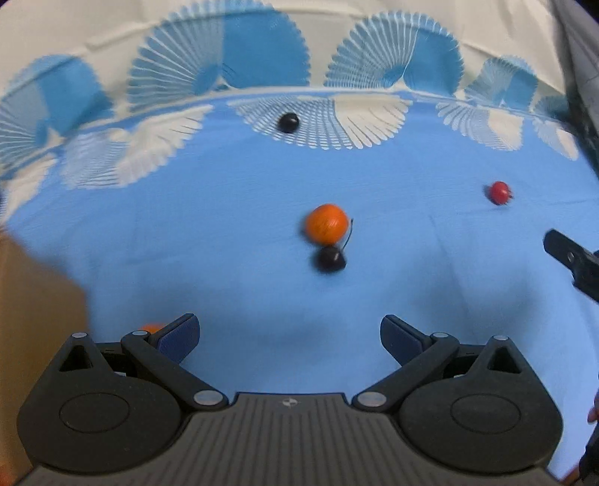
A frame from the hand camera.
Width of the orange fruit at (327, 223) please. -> 3.8 cm
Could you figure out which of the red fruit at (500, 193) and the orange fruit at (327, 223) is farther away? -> the red fruit
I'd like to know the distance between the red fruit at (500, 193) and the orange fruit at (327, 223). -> 24.8 cm
